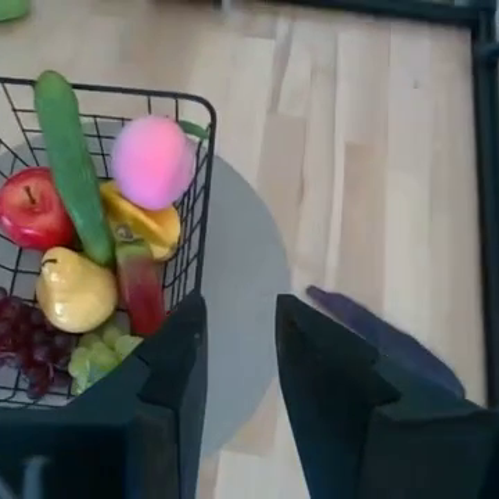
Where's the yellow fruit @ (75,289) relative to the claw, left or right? left
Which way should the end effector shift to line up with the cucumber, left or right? left
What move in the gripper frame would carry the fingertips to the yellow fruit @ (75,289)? left: 11 cm, down: 11 cm and forward: 25 cm
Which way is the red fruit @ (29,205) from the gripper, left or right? left
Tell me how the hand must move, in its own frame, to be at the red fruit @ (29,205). left: 15 cm, down: 5 cm and forward: 30 cm
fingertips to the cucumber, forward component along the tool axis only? 28 cm
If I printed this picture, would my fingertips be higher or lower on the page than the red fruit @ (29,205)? lower
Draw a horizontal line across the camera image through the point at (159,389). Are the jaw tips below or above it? above
